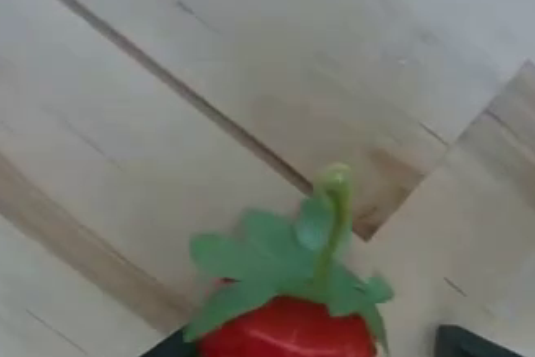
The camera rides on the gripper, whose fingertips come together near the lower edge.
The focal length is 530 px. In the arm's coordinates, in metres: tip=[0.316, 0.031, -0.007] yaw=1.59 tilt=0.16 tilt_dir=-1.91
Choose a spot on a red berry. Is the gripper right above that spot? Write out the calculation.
Red berry: at (291, 352)
Where the gripper would land: (336, 345)
Offset right in the image ≈ -0.007 m
Offset up in the image ≈ 0.005 m
Image right, in the arm's axes = (cos(yaw), sin(yaw)) = (cos(1.59), sin(1.59)) = (-0.019, 1.000)
Image up, in the arm's axes = (-sin(yaw), cos(yaw)) = (-1.000, -0.019)
Move = offset right × image right + offset up × image up = -0.007 × (-0.019, 1.000) + 0.005 × (-1.000, -0.019) = (-0.005, -0.007) m
New position = tip + move = (0.316, 0.031) + (-0.005, -0.007) = (0.311, 0.024) m
Distance to move = √((-0.005)² + (-0.007)²) = 0.009 m
Lined up (within 0.02 m)? 0.009 < 0.02, so yes
